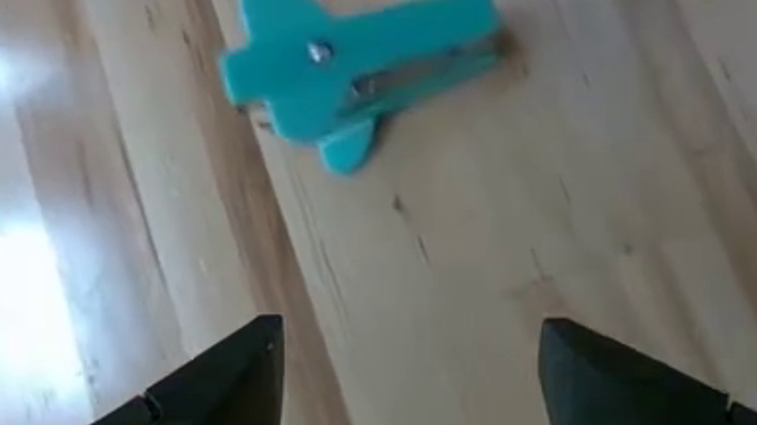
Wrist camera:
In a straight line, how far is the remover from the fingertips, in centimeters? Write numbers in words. six centimetres
